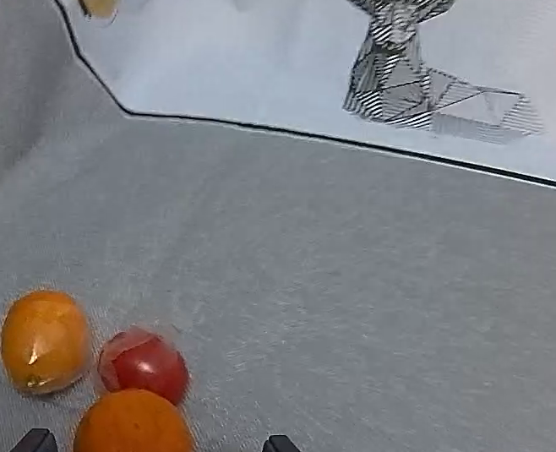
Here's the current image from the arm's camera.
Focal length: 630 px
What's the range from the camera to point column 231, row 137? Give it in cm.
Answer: 36.5
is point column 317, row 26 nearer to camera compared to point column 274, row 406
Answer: nope
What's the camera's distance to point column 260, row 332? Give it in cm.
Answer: 25.1
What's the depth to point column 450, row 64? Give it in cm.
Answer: 39.6
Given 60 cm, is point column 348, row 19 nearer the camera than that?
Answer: yep
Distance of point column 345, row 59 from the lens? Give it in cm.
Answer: 41.1
